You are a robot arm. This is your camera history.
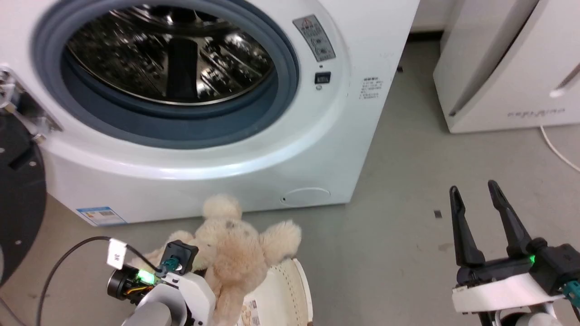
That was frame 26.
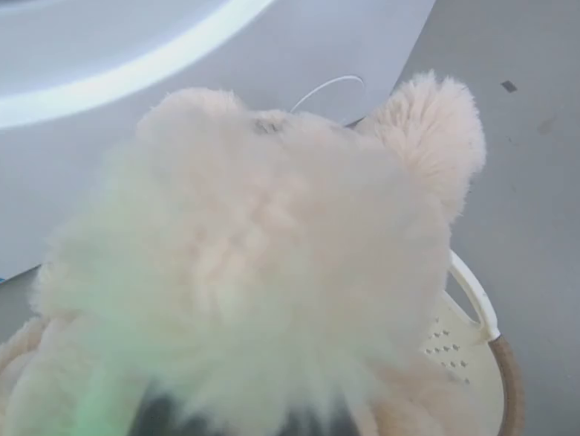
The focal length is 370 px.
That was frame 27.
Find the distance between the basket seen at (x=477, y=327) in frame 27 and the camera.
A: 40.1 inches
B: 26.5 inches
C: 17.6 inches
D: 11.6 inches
D
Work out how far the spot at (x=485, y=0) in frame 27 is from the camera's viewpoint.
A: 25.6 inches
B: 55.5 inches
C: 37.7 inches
A
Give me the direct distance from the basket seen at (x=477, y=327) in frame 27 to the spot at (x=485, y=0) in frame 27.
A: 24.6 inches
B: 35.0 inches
A
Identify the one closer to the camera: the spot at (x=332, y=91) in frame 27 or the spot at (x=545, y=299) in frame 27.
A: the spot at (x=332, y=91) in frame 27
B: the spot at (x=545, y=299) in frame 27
A
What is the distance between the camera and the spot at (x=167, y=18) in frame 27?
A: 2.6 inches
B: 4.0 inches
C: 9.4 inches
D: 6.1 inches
C
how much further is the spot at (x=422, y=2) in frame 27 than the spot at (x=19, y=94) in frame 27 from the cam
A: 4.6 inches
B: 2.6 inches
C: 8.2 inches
A
